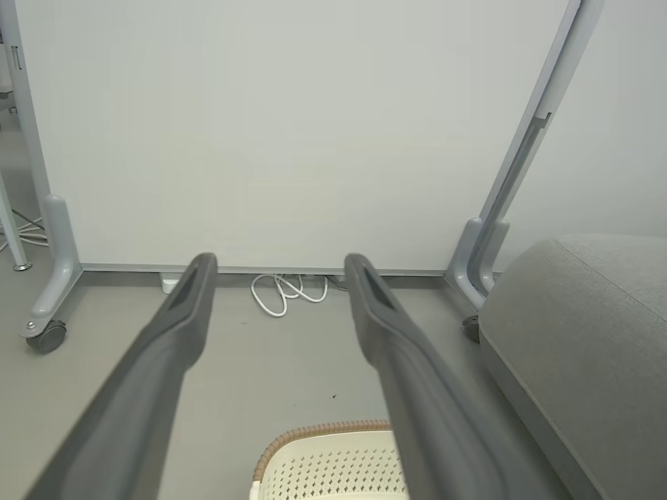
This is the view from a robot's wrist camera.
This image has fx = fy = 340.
Figure out whether the spot at [620, 59] or the spot at [351, 62] is nearer the camera.
[A] the spot at [620, 59]
[B] the spot at [351, 62]
B
Figure out whether the spot at [645, 253] or the spot at [526, 173] is nearer the camera.
[A] the spot at [526, 173]
[B] the spot at [645, 253]
B
Figure out whether the spot at [488, 42] or the spot at [140, 29] is nearer the camera.
[A] the spot at [140, 29]
[B] the spot at [488, 42]
A
